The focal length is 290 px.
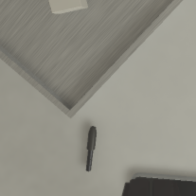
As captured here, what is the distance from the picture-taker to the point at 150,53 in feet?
1.047

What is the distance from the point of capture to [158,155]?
351mm

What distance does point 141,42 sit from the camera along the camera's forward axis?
304mm

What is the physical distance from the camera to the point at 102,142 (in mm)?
359

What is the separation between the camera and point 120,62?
31.4 cm

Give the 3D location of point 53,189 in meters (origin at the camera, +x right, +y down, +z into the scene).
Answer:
(-0.054, 0.117, 0.389)

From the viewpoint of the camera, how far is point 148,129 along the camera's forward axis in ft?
1.128

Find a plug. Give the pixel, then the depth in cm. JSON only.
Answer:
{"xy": [91, 146], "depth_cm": 35.2}

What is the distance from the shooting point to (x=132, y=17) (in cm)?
31.0

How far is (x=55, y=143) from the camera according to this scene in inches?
14.56
